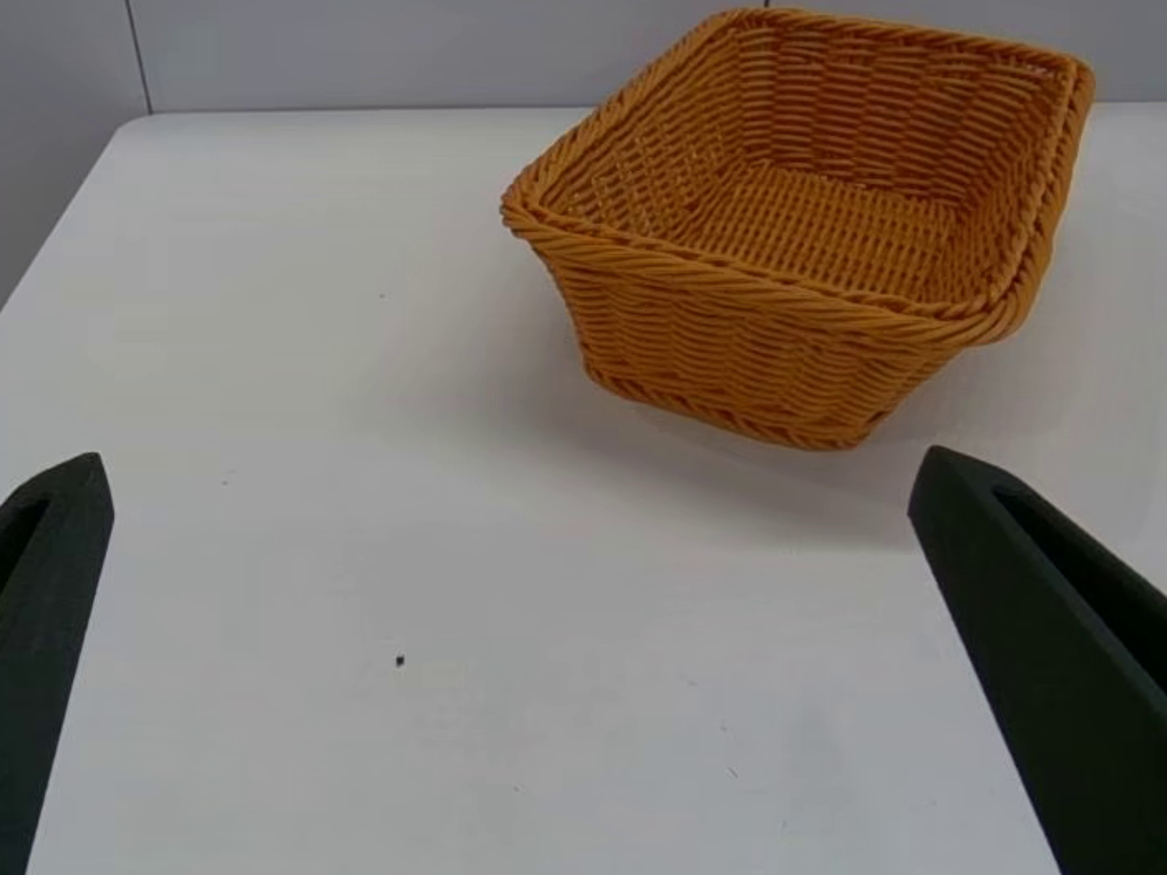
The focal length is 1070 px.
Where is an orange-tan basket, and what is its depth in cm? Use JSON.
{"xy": [789, 214], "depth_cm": 56.6}
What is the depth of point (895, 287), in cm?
51.1
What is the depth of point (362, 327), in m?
0.519
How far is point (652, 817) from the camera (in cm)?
32.3
